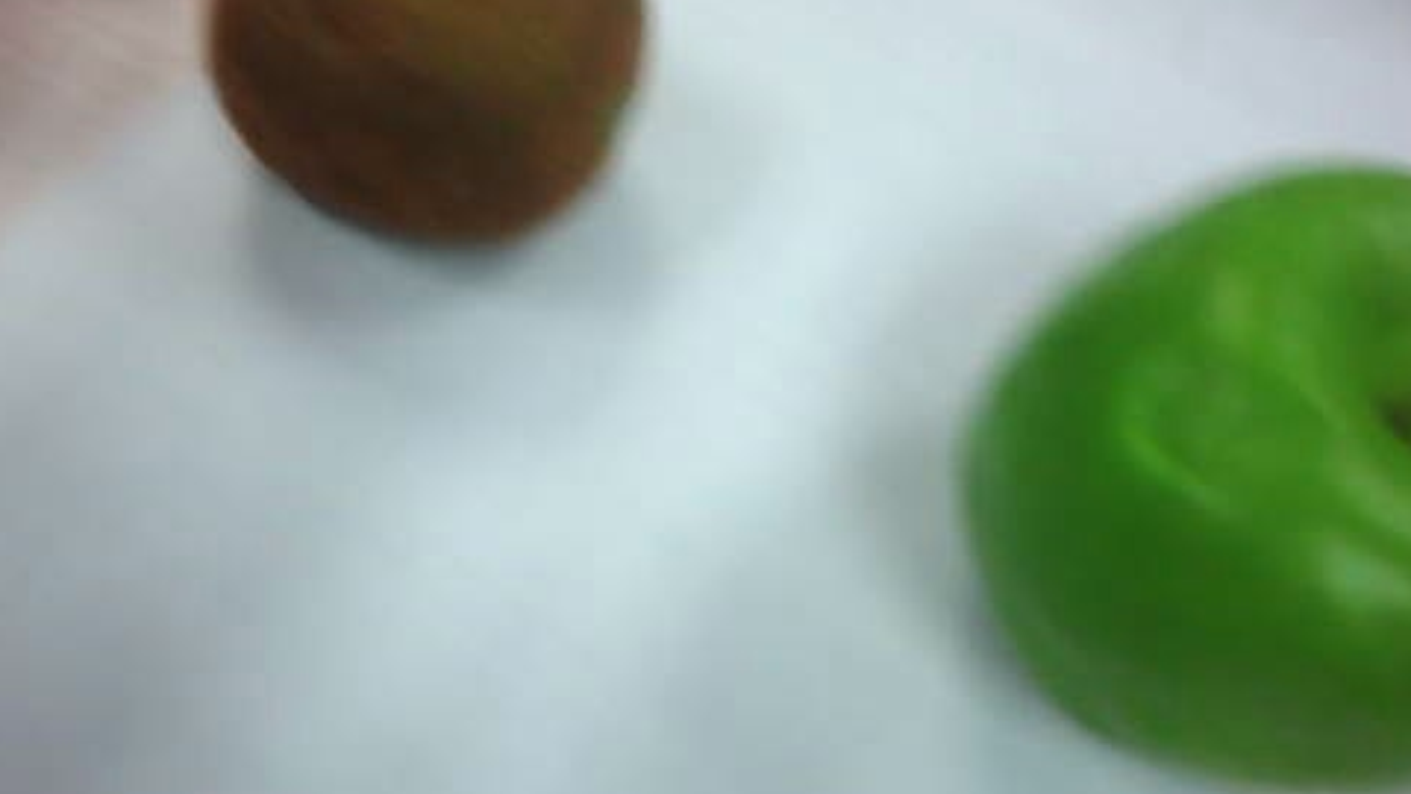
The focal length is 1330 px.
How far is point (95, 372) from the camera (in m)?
0.22
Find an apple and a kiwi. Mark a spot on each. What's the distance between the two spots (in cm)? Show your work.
Apple: pixel (1236, 469), depth ~ 14.2 cm
Kiwi: pixel (430, 36), depth ~ 19.1 cm
Gap in the image plane ~ 10.7 cm
Depth gap = 19.1 - 14.2 = 4.9 cm
Straight-line distance = sqrt(gap in the image plane**2 + depth gap**2) = sqrt(10.7**2 + 4.9**2) = 11.8 cm
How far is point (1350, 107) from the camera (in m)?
0.25
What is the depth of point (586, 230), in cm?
23.3
